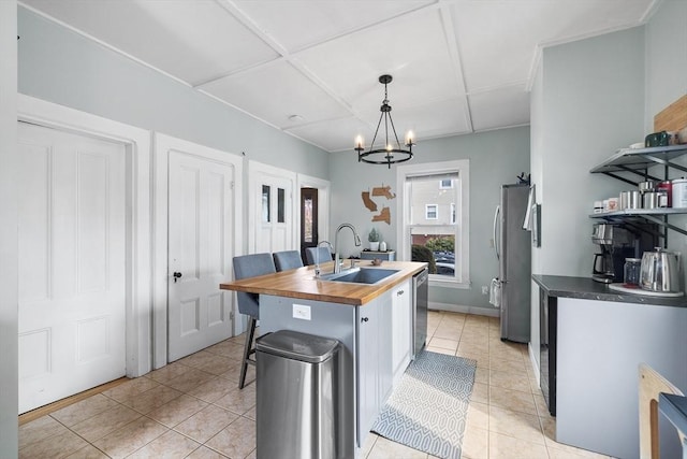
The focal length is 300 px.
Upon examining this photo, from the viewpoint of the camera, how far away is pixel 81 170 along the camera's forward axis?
2.30 meters

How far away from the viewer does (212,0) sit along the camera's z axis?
1.85m

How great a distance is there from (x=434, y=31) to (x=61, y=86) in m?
2.69

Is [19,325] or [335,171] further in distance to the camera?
[335,171]

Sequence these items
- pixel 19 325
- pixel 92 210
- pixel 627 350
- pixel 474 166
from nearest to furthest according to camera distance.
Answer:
pixel 627 350
pixel 19 325
pixel 92 210
pixel 474 166

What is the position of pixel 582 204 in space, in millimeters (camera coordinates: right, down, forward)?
(1800, -186, 2232)

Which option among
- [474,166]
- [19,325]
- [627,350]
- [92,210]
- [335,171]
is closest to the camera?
[627,350]

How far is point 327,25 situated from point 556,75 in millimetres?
1820

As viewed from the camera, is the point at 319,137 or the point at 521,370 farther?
the point at 319,137

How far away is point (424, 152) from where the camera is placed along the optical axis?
15.5 ft

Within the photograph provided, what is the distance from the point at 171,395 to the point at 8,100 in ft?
6.92

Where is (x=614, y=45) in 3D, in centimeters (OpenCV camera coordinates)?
(199, -135, 217)

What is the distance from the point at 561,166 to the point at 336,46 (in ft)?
6.50

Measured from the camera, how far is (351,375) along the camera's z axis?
1640mm

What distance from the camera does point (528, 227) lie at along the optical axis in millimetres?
2816

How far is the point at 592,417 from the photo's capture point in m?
1.72

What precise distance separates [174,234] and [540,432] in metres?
3.29

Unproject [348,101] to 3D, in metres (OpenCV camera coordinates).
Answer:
(0.05, -1.45, 3.37)

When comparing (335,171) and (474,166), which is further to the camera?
(335,171)

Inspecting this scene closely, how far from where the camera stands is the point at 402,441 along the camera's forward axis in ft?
5.88

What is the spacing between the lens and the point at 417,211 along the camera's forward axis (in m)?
4.94

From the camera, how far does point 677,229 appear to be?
1627 millimetres

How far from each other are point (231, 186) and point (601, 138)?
11.4ft
